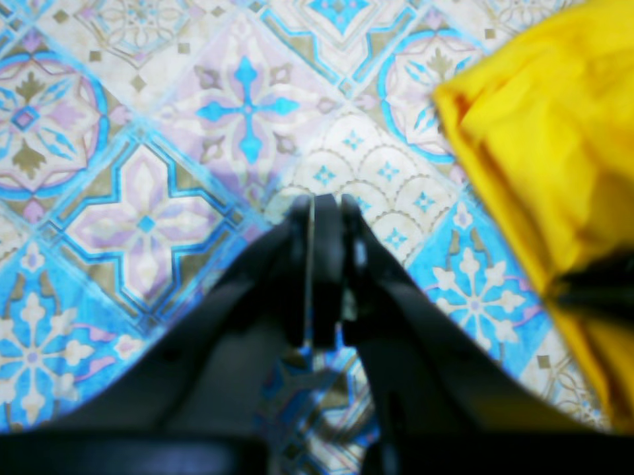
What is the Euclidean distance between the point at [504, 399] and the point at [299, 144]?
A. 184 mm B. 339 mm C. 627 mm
A
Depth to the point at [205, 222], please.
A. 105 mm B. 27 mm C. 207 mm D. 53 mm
C
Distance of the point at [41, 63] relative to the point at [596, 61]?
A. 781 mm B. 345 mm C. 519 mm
B
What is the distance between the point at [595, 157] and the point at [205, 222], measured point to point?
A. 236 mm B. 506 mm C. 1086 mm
A
